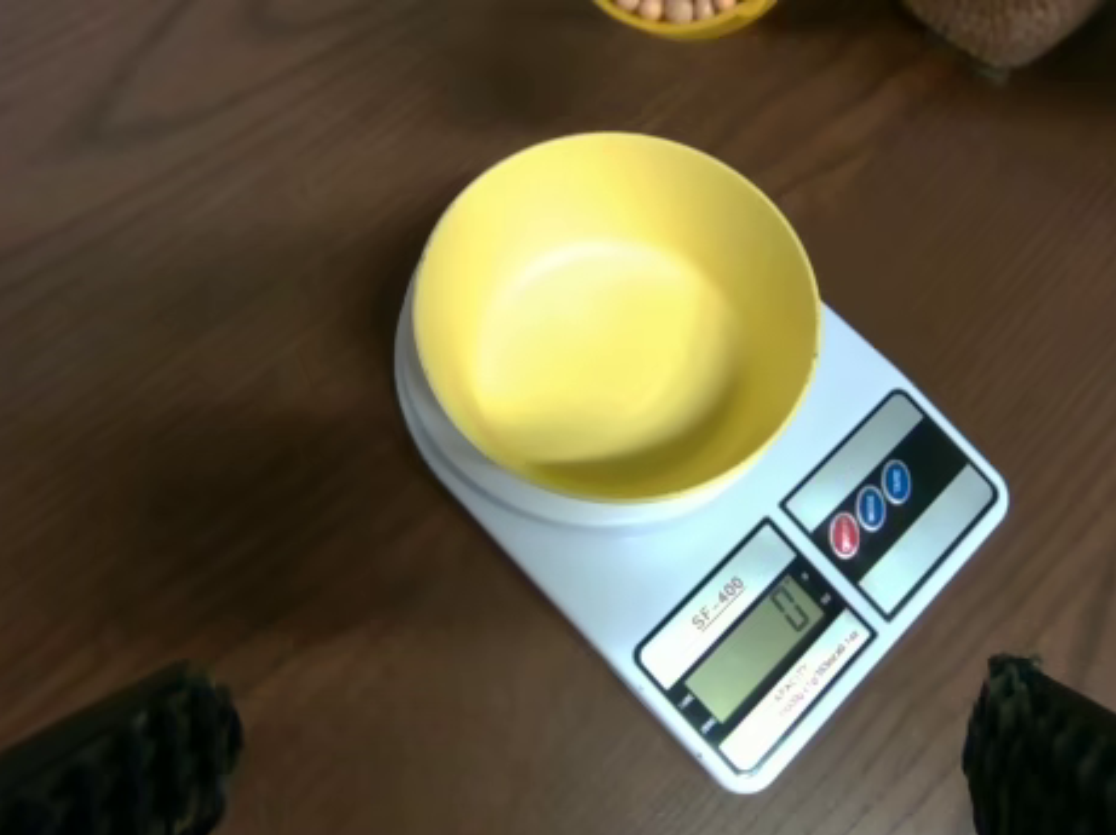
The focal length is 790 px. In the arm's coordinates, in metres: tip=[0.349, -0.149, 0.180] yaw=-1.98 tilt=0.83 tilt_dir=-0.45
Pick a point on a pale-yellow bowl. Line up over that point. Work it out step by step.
Pale-yellow bowl: at (616, 286)
Where the gripper would land: (580, 734)
Gap right in the image ≈ 0.008 m
Gap up in the image ≈ 0.150 m
Image right, in the arm's axes = (cos(yaw), sin(yaw)) = (cos(-1.98), sin(-1.98)) = (-0.398, -0.917)
Image up, in the arm's axes = (-sin(yaw), cos(yaw)) = (0.917, -0.398)
Move = gap right × image right + gap up × image up = 0.008 × (-0.398, -0.917) + 0.150 × (0.917, -0.398) = (0.134, -0.067) m
Target = tip + move = (0.349, -0.149) + (0.134, -0.067) = (0.483, -0.216) m
Length of the move = √(0.134² + (-0.067)²) = 0.150 m
Lined up before moving (within 0.02 m)? 0.150 ≥ 0.02, so no
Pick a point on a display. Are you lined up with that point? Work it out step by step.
Display: at (766, 637)
Where the gripper would land: (580, 734)
Gap right in the image ≈ 0.062 m
Gap up in the image ≈ 0.031 m
Image right, in the arm's axes = (cos(yaw), sin(yaw)) = (cos(-1.98), sin(-1.98)) = (-0.398, -0.917)
Image up, in the arm's axes = (-sin(yaw), cos(yaw)) = (0.917, -0.398)
Move = gap right × image right + gap up × image up = 0.062 × (-0.398, -0.917) + 0.031 × (0.917, -0.398) = (0.004, -0.069) m
Target = tip + move = (0.349, -0.149) + (0.004, -0.069) = (0.353, -0.218) m
Length of the move = √(0.004² + (-0.069)²) = 0.069 m
Lined up (within 0.02 m)? 0.069 ≥ 0.02, so no
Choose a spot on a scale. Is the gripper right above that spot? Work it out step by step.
Scale: at (744, 589)
Where the gripper would land: (580, 734)
Gap right in the image ≈ 0.054 m
Gap up in the image ≈ 0.046 m
Image right, in the arm's axes = (cos(yaw), sin(yaw)) = (cos(-1.98), sin(-1.98)) = (-0.398, -0.917)
Image up, in the arm's axes = (-sin(yaw), cos(yaw)) = (0.917, -0.398)
Move = gap right × image right + gap up × image up = 0.054 × (-0.398, -0.917) + 0.046 × (0.917, -0.398) = (0.021, -0.068) m
Target = tip + move = (0.349, -0.149) + (0.021, -0.068) = (0.370, -0.217) m
Length of the move = √(0.021² + (-0.068)²) = 0.071 m
Lined up (within 0.02 m)? 0.071 ≥ 0.02, so no
